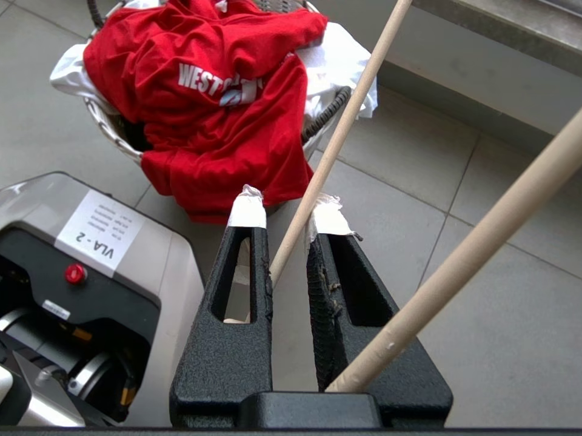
Estimate how far from the lens the garment seen at (194, 68) is. Round it. Reply in plain English. Answer: From where the picture was taken, the garment seen at (194, 68) is about 48 cm away.
Depth reading at the laundry basket? Round it. Reply in plain English. Answer: The camera sees the laundry basket at a depth of 56 cm.
Give your best guess for how wide the white label seen at (100, 231) is. Round it. Reply in plain English. Answer: In reality, the white label seen at (100, 231) is 10 cm wide.
Tell me how far into the scene the white label seen at (100, 231) sits, measured from the camera. Round it. Reply in plain English. Answer: The z-distance from the camera to the white label seen at (100, 231) is 56 cm.
